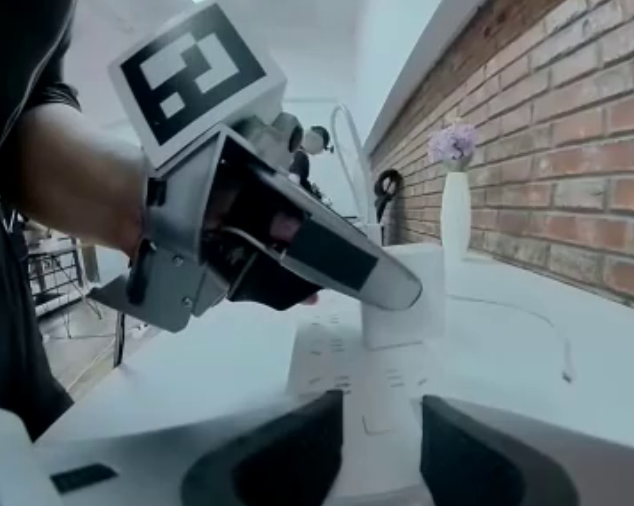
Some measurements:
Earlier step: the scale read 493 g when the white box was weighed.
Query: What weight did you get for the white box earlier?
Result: The white box weighed 493 g.
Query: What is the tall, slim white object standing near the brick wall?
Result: A flower vase
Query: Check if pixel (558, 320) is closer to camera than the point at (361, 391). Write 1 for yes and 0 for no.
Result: 0
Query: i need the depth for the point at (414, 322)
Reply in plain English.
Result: Along the camera's viewing axis, the point at (414, 322) is 15.6cm out.
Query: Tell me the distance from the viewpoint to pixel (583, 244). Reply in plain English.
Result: The camera is separated from pixel (583, 244) by 30.1cm.
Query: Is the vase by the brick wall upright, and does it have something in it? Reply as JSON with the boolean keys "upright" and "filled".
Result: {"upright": true, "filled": true}
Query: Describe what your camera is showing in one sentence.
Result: A person's arm with a metal gripper device bearing a black-and-white marker reaches over a white table beside a brick wall, with a vase of purple flowers in the background.
